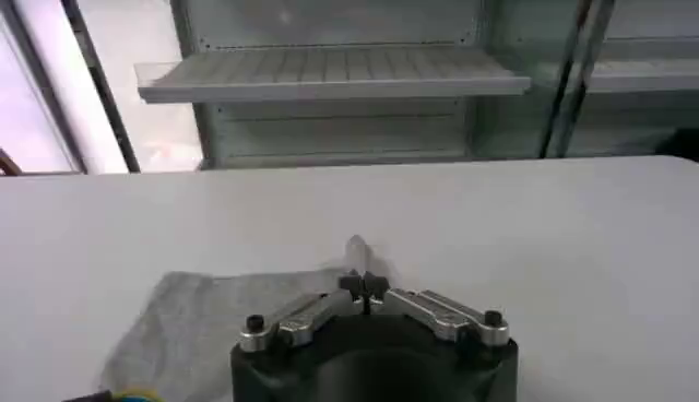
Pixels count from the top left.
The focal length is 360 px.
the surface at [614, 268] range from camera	321 mm
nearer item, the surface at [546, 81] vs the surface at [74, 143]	the surface at [546, 81]
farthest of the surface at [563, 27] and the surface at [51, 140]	the surface at [51, 140]
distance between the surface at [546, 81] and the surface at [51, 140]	1939 mm
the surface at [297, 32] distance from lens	1001 mm
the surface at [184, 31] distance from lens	958 mm
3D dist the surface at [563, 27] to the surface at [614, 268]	605 mm
